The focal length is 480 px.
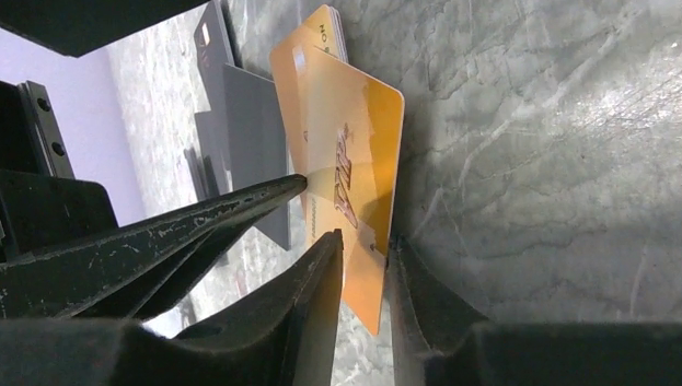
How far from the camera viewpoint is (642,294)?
0.08m

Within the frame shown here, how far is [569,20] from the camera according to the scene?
0.278 ft

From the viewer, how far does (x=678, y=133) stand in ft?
0.24

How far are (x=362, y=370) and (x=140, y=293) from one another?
0.09 metres

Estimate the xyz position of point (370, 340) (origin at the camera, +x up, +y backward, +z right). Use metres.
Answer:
(-0.058, -0.187, 0.012)

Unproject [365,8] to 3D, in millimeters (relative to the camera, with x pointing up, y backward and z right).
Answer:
(56, -142, 7)

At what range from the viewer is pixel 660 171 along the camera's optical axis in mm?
76

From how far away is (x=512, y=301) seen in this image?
11.4 cm

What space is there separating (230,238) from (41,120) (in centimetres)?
9.1

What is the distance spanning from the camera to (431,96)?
0.407ft

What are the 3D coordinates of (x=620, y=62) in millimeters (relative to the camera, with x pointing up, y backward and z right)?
(23, -78, 49)

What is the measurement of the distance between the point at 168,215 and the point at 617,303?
0.13 m

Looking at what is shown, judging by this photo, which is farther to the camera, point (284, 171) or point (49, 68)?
point (49, 68)

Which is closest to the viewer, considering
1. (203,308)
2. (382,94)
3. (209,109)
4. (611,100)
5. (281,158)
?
(611,100)

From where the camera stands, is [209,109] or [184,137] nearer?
[209,109]

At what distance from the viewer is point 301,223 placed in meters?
0.22

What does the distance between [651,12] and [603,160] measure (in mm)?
27

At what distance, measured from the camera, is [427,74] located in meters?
0.12

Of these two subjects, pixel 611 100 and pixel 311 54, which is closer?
pixel 611 100

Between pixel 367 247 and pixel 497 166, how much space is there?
0.192 feet

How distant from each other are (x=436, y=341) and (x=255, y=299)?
3.9cm

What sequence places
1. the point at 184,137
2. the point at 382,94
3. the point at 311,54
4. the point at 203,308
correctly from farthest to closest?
1. the point at 203,308
2. the point at 184,137
3. the point at 311,54
4. the point at 382,94

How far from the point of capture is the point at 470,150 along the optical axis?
0.379 ft
